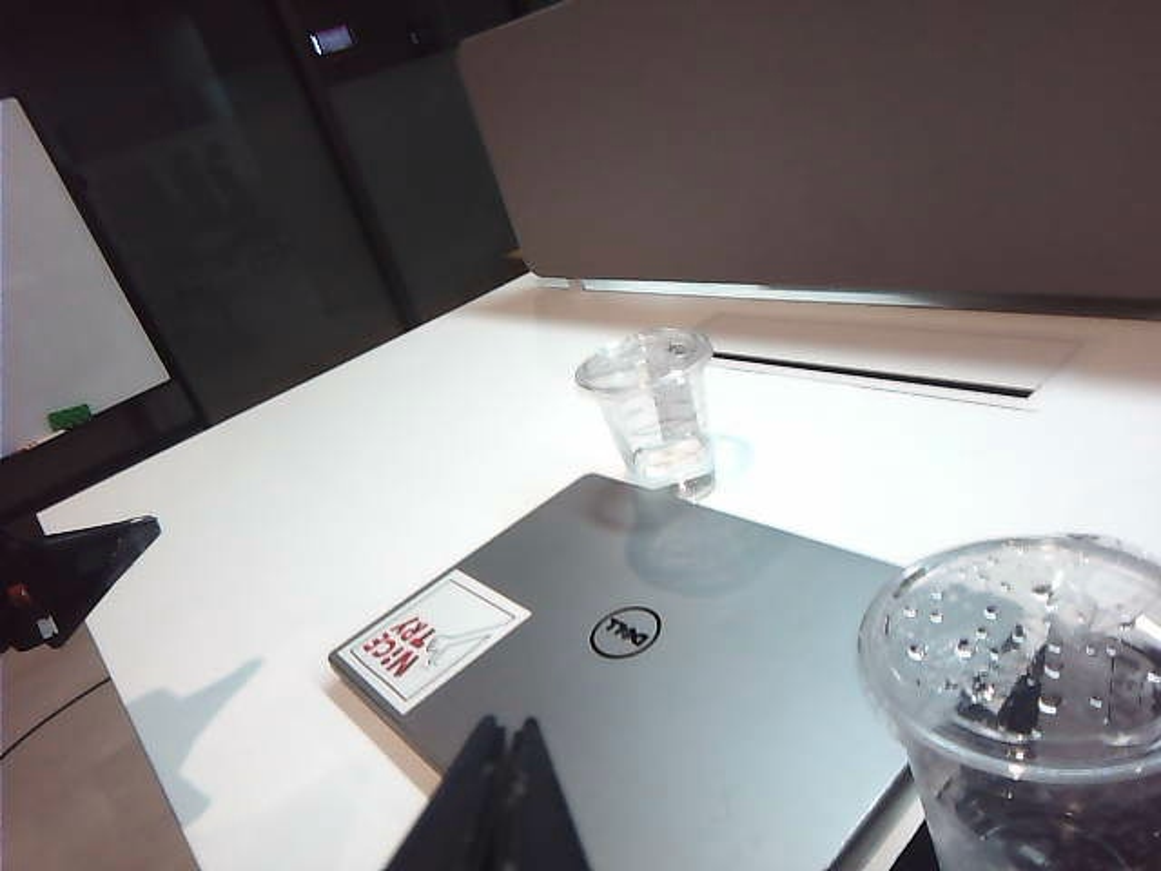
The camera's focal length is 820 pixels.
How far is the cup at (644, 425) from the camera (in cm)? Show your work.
Real size ≈ 10.7 cm
Edge pixels: (643, 333), (645, 485)
Apparent size = sqrt((645 - 643)^2 + (485 - 333)^2) = 152 px
Depth = focal length * real size / apparent size = 820 * 10.7 / 152 = 57.7 cm
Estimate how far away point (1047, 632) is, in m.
0.230
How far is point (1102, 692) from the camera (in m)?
0.211
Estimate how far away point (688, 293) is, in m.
1.003
